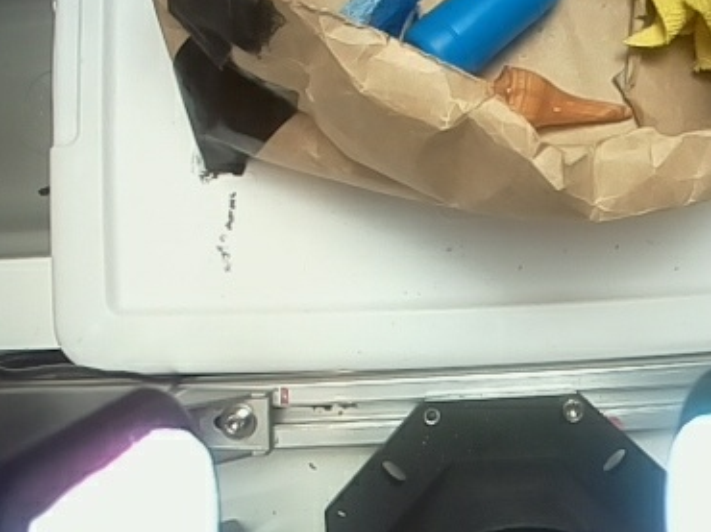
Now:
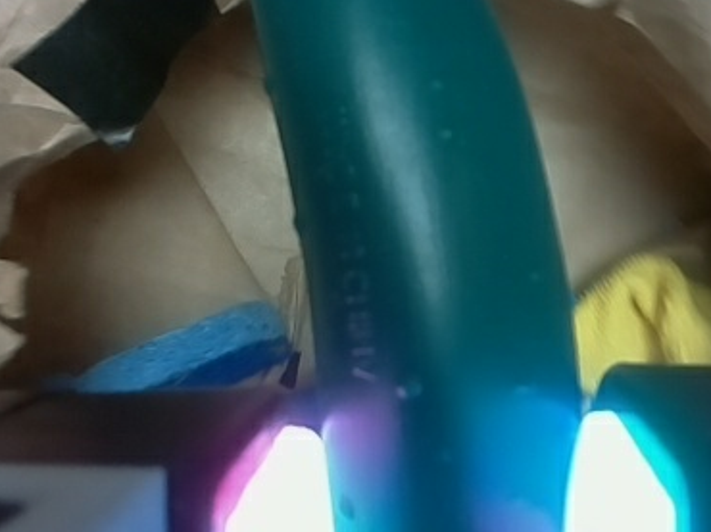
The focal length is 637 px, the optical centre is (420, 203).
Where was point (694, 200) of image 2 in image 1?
out of view
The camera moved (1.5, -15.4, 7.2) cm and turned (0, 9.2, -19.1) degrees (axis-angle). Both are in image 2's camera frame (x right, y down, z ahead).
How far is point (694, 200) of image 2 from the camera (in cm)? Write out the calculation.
Match in image 1: out of view, so can't triangulate
Estimated depth: about 26.2 cm
